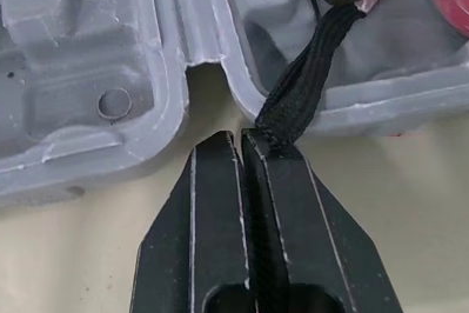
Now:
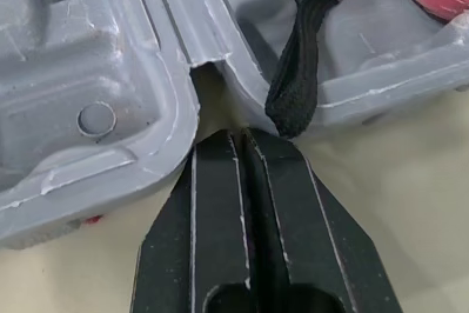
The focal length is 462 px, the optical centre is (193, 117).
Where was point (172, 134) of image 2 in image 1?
[158, 124]
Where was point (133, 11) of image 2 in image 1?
[145, 11]
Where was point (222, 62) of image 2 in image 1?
[220, 64]
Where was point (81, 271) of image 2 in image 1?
[84, 233]
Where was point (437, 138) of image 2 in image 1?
[447, 159]
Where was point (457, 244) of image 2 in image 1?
[448, 267]
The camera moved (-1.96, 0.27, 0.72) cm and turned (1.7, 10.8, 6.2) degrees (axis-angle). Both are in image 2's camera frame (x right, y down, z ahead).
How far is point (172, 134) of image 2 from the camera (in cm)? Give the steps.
Same point in image 1: (158, 124)
Lens distortion: small
With the camera's turn undone = (158, 124) rotated by (-1.7, -10.8, -6.2) degrees = (70, 147)
Disparity in x = 70 - 172 = -102 px
Pixels from centre = 70 - 193 = -123 px
Depth = (focal length * move right - pixels from centre * move ahead) / disparity = (462 * (-1.96) - (-123) * 0.72) / (-102) = (-905.52 - (-88.56)) / (-102) = -816.96 / (-102) = 8.0 cm
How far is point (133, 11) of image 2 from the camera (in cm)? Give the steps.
Same point in image 1: (145, 11)
Lens distortion: small
With the camera's turn undone = (145, 11) rotated by (-1.7, -10.8, -6.2) degrees = (44, 32)
Disparity in x = 44 - 133 = -89 px
Pixels from centre = 44 - 193 = -149 px
Depth = (focal length * move right - pixels from centre * move ahead) / disparity = (462 * (-1.96) - (-149) * 0.72) / (-89) = (-905.52 - (-107.28)) / (-89) = -798.24 / (-89) = 9.0 cm
